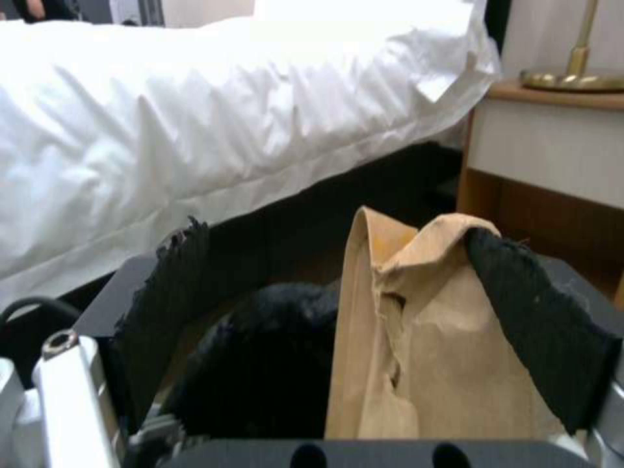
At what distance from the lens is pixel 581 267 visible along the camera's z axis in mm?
917

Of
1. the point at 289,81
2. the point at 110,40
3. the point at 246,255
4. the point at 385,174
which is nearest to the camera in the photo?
the point at 110,40

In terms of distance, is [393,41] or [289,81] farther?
[393,41]

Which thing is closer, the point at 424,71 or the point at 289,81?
the point at 289,81

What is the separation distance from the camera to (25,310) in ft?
1.285

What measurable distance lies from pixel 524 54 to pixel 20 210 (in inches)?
54.80

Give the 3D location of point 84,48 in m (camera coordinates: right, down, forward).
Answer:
(-0.287, -0.177, 0.396)

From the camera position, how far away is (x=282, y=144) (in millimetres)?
543

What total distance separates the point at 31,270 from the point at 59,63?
0.623ft

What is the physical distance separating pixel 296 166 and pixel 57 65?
34.6 centimetres

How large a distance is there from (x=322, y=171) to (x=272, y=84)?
0.158 meters

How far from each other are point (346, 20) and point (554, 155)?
565 mm

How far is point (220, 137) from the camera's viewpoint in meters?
0.481

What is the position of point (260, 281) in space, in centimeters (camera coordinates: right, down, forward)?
(-11.1, 7.6, 68.8)

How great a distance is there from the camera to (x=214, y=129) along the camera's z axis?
475mm

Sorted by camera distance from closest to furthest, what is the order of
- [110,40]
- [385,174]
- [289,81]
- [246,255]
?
1. [110,40]
2. [289,81]
3. [246,255]
4. [385,174]

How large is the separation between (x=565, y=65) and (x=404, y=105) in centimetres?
70.4

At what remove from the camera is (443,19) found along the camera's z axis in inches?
28.01

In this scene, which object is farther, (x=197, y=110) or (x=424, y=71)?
(x=424, y=71)

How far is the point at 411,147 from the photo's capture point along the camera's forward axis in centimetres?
88.1

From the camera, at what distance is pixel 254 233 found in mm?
642

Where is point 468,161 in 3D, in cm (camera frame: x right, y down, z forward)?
(45.1, -16.0, 90.7)

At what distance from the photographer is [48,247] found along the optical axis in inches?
14.98
